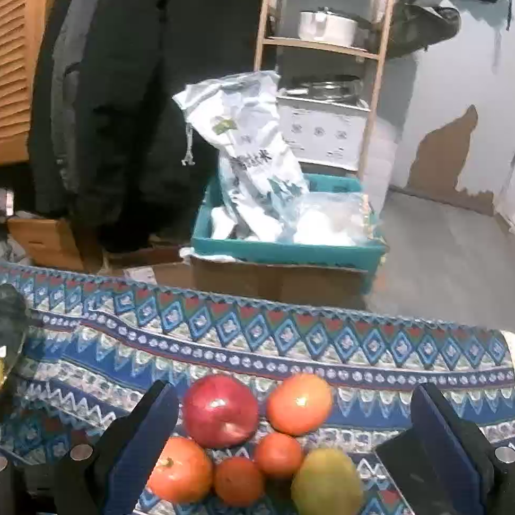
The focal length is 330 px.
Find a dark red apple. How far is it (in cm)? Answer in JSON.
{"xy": [218, 409], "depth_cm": 26.8}
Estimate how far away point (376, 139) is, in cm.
100.8
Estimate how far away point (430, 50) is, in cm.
108.4
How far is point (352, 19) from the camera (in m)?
0.578
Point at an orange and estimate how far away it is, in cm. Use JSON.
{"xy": [301, 402], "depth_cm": 29.0}
